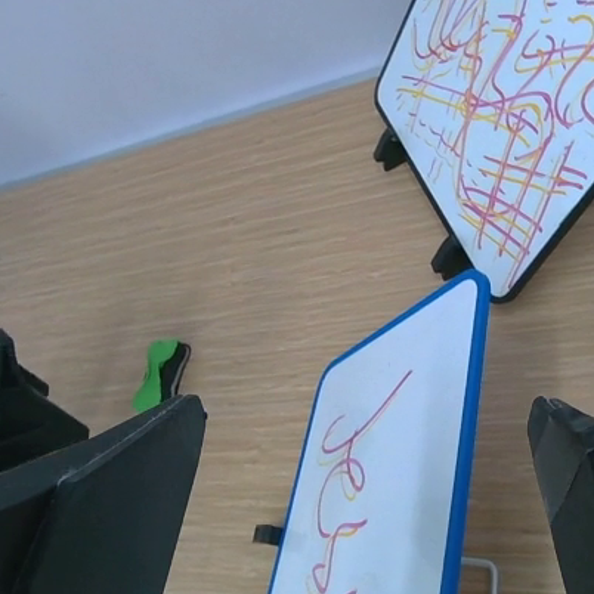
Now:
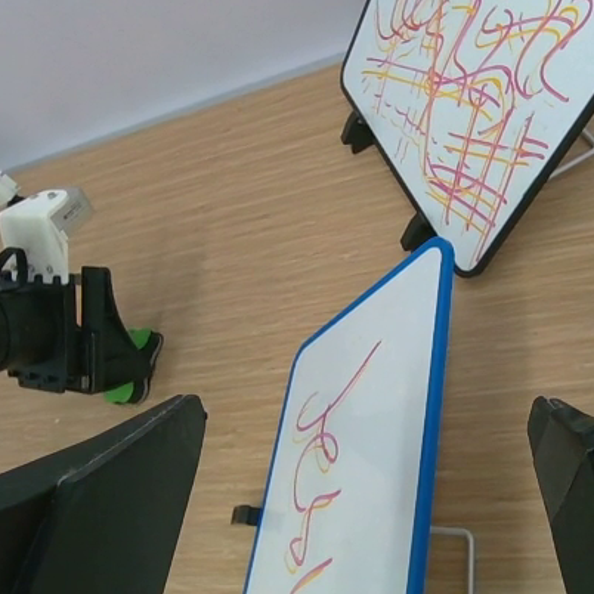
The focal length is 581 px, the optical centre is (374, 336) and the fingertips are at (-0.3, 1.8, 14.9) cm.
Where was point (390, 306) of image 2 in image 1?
[423, 334]
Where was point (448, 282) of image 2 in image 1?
[484, 316]
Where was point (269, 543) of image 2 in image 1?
[291, 565]
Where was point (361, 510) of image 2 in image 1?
[386, 542]
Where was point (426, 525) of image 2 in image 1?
[457, 554]
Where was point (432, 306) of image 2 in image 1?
[467, 339]
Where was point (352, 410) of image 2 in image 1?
[380, 437]
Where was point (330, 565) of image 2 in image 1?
out of view
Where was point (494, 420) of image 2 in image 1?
[521, 450]
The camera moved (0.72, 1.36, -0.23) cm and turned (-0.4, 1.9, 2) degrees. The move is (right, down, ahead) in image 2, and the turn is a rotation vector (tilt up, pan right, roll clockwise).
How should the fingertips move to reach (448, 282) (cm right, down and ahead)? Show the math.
Match in image 1: (484, 316)
Lens distortion: small
With the camera's turn undone = (484, 316) rotated by (0.4, -1.9, -2) degrees = (463, 309)
Disparity in y = 309 - 282 = 27 px
Pixels from centre = 309 - 336 = -27 px
Depth = (focal length * move down - pixels from centre * move ahead) / disparity = (581 * 1.36 - (-27) * (-0.23)) / 27 = (790.16 - 6.21) / 27 = 783.95 / 27 = 29.0 cm
Right of the camera = (x - centre x) * depth / focal length = (448 - 374) * 29.0 / 581 = 3.7 cm
Down from the camera = (y - centre y) * depth / focal length = (282 - 336) * 29.0 / 581 = -2.7 cm
From the fingertips = (right, down, depth) - fingertips = (3.7, -2.7, 29.0) - (-0.3, 1.8, 14.9) = (4.0, -4.5, 14.1) cm
Between the fingers? no
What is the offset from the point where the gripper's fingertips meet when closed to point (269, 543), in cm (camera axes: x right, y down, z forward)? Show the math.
Match in image 1: (291, 565)
Lens distortion: small
With the camera's turn undone = (291, 565) rotated by (0.4, -1.9, -2) degrees = (280, 565)
Disparity in y = 565 - 543 = 22 px
Pixels from centre = 565 - 336 = 229 px
Depth = (focal length * move down - pixels from centre * move ahead) / disparity = (581 * 1.36 - 229 * (-0.23)) / 22 = (790.16 - (-52.67)) / 22 = 842.83 / 22 = 38.3 cm
Right of the camera = (x - centre x) * depth / focal length = (269 - 374) * 38.3 / 581 = -6.9 cm
Down from the camera = (y - centre y) * depth / focal length = (543 - 336) * 38.3 / 581 = 13.6 cm
From the fingertips = (right, down, depth) - fingertips = (-6.9, 13.6, 38.3) - (-0.3, 1.8, 14.9) = (-6.6, 11.8, 23.4) cm
Between the fingers? no
